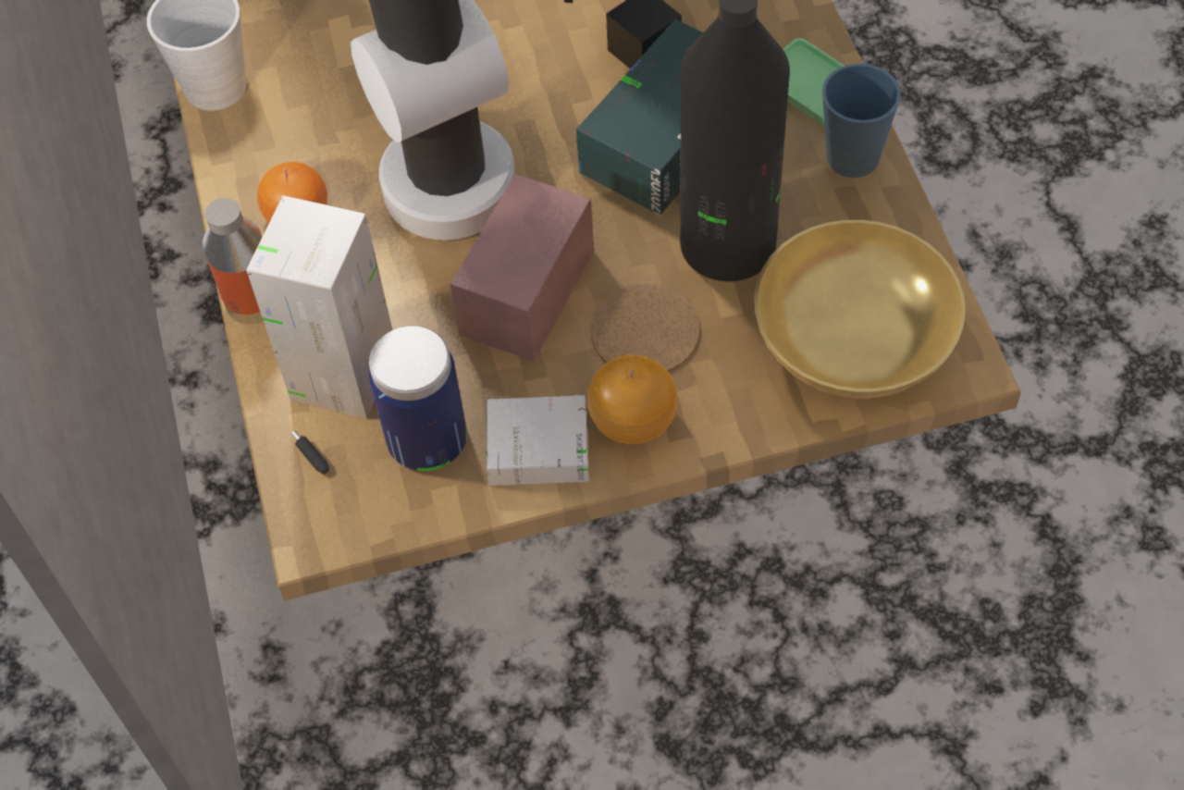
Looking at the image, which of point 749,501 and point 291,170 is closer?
point 291,170

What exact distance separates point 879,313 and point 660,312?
0.634 ft

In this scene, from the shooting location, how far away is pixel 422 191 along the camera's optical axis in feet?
5.475

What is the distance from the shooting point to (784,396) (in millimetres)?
1578

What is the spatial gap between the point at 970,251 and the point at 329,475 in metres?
1.243

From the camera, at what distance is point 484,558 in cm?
228.9

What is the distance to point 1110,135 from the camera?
261.1 centimetres

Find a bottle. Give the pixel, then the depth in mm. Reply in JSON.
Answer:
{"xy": [732, 144], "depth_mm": 1484}

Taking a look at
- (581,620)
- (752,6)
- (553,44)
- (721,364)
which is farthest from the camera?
(581,620)

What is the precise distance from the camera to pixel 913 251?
5.267ft

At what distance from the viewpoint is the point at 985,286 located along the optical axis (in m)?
2.480

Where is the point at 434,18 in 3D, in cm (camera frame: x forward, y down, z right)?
(149.3, -30.8, -12.9)

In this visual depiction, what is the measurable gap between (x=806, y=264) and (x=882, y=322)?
0.085m

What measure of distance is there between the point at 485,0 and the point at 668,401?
54.6cm

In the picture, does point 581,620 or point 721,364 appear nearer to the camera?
point 721,364

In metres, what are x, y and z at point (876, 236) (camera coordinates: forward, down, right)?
(1.615, -0.140, 0.252)

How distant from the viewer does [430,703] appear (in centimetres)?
218.8

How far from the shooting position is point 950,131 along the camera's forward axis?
8.616ft
